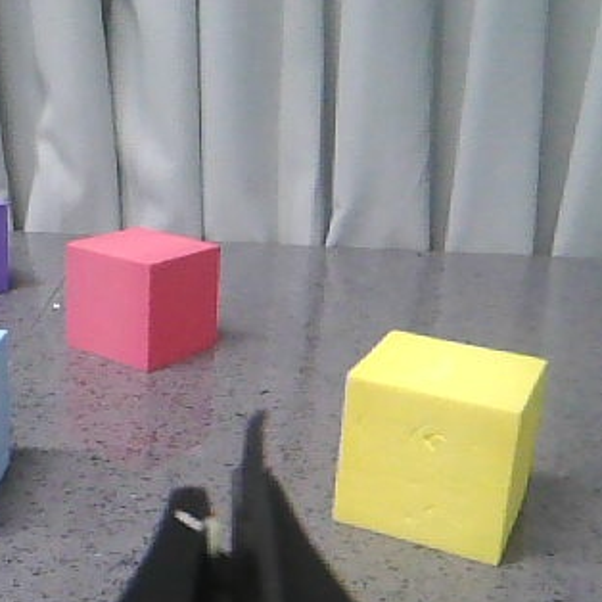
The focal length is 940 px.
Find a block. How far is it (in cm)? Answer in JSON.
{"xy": [439, 424], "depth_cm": 33.0}
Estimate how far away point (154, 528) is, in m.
0.351
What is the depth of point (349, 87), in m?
0.737
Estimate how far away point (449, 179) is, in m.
0.775
